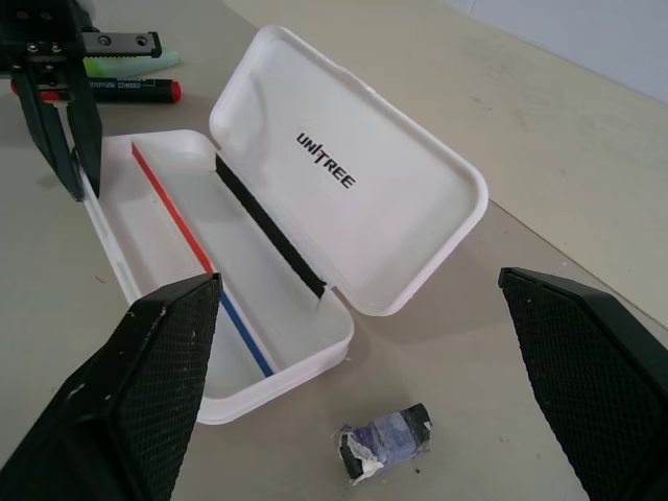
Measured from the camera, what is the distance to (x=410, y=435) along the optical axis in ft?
0.585

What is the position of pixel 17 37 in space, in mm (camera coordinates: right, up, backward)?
(-152, 105, -197)

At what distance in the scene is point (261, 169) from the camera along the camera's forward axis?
10.54 inches

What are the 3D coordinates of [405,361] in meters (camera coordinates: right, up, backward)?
(0.039, -0.056, -0.208)

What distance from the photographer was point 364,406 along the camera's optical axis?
0.618ft

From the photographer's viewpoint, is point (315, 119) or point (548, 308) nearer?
point (548, 308)

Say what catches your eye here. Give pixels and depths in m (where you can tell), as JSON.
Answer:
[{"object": "light green highlighter", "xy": [158, 63]}, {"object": "small dark stub", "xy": [385, 437], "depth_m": 0.177}, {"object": "red marker", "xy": [124, 92], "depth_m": 0.339}]

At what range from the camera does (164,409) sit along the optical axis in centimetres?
6.9

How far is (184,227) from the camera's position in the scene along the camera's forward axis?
0.252 m

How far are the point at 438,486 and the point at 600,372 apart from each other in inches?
5.20

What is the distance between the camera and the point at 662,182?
38.2 centimetres

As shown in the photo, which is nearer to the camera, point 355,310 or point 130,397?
point 130,397

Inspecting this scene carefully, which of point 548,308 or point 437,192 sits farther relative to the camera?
point 437,192

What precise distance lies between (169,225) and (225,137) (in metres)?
0.078

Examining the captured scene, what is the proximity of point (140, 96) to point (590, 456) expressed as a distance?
14.94 inches

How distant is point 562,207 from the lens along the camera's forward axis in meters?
0.334

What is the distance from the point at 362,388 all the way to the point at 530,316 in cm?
12.1

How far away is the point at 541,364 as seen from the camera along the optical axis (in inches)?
3.34
